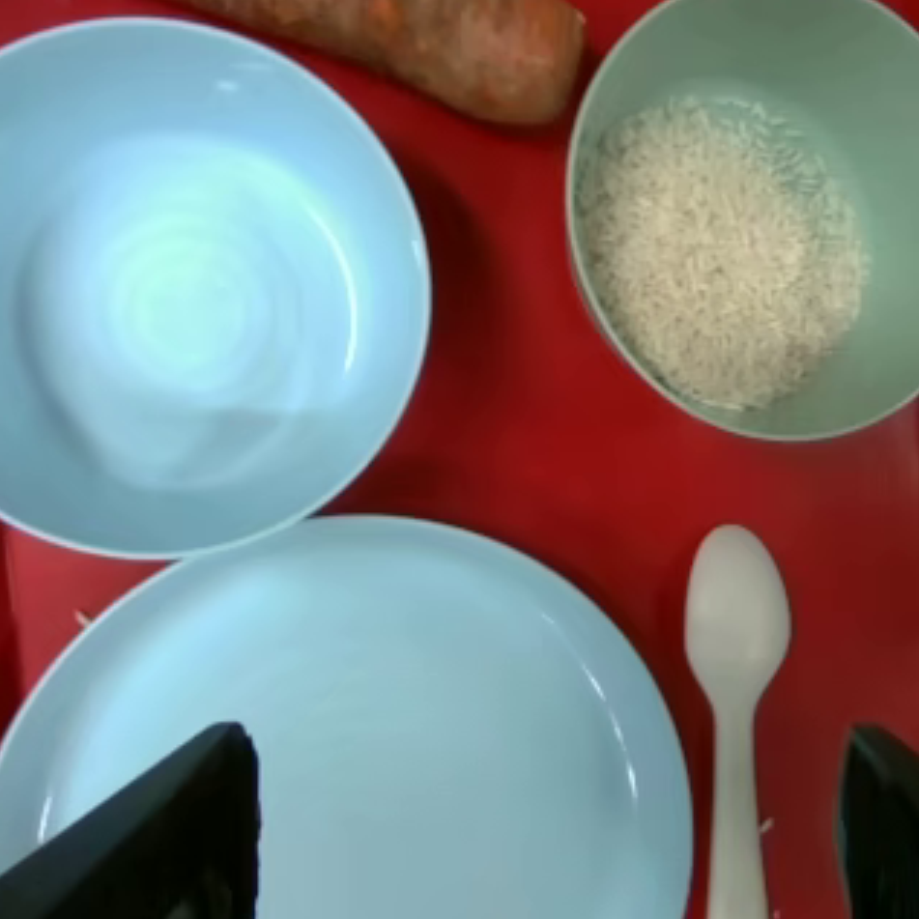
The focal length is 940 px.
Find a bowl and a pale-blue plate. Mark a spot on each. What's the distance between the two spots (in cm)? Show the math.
Bowl: pixel (143, 282), depth ≈ 24.8 cm
Pale-blue plate: pixel (433, 685), depth ≈ 26.7 cm
Difference across the image ≈ 13.4 cm
Depth difference = 26.7 - 24.8 = 1.9 cm
Distance = √(difference across the image² + depth difference²) = √(13.4² + 1.9²) = 13.5 cm
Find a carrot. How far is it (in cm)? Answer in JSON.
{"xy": [453, 27], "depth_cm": 23.4}
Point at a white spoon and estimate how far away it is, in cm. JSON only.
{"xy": [737, 627], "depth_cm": 28.1}
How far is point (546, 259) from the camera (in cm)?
27.5
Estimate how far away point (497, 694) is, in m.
0.271
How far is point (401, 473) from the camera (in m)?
0.266
